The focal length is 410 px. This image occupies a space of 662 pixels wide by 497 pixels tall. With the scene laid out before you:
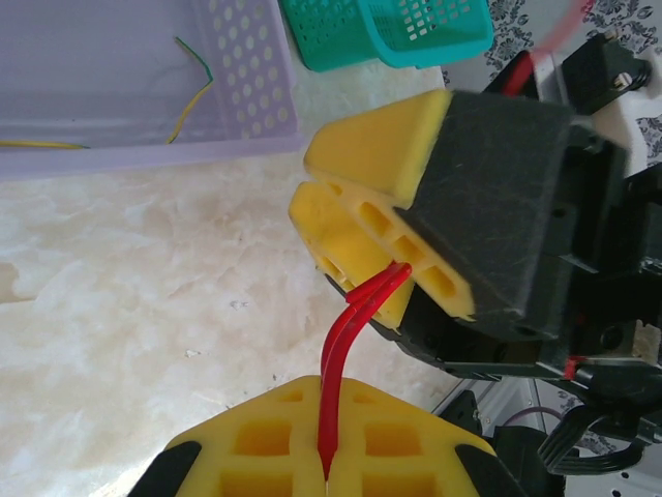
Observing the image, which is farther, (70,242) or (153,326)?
(153,326)

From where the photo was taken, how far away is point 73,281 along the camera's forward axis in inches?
9.84

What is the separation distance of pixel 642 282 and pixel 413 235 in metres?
0.059

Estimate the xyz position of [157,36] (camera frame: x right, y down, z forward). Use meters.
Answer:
(-0.125, -0.161, 0.302)

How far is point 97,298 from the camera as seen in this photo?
0.846 feet

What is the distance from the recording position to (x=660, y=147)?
1.703ft

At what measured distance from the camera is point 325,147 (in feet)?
0.370

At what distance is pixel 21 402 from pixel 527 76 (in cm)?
30.3

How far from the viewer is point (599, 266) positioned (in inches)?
4.07

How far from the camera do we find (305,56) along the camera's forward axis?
15.63 inches

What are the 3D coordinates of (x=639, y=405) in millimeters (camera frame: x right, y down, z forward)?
(103, 50, 132)

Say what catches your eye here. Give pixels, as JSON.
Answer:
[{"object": "red cable", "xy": [351, 326]}]

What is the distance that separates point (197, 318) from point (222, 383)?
0.179 feet

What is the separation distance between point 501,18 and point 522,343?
0.653 m

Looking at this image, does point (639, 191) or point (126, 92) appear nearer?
point (639, 191)

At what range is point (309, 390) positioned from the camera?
84 mm

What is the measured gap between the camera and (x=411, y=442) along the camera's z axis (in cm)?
7.0

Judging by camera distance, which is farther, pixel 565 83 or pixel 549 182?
pixel 565 83
